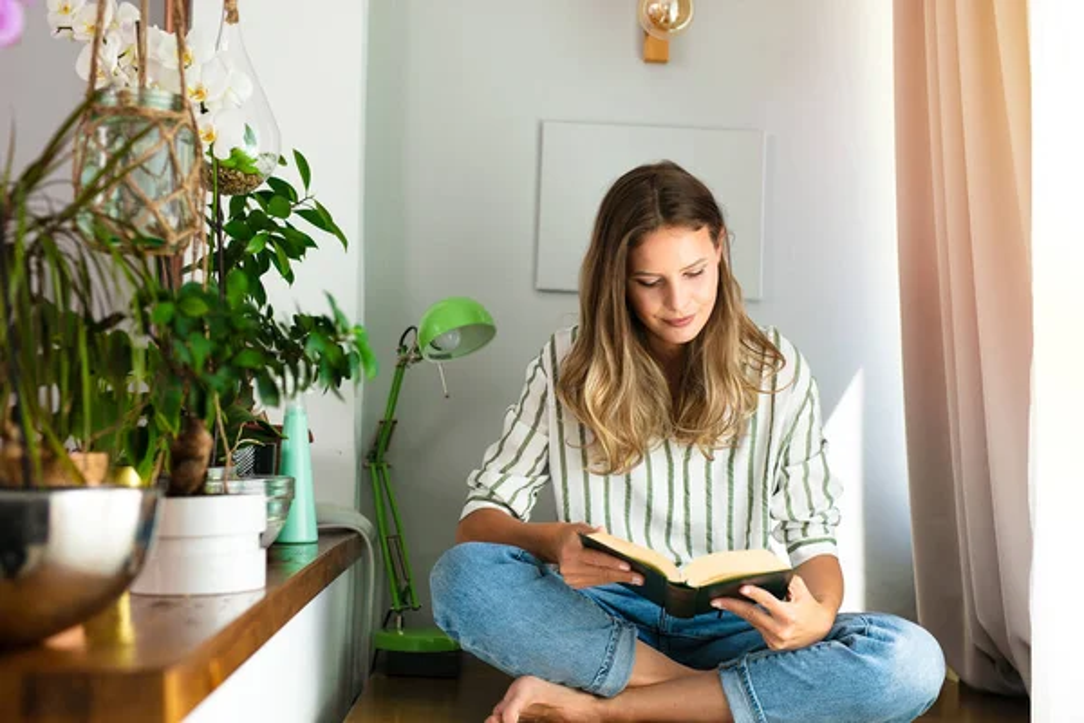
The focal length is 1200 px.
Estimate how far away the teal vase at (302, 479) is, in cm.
198.0
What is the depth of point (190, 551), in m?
1.37
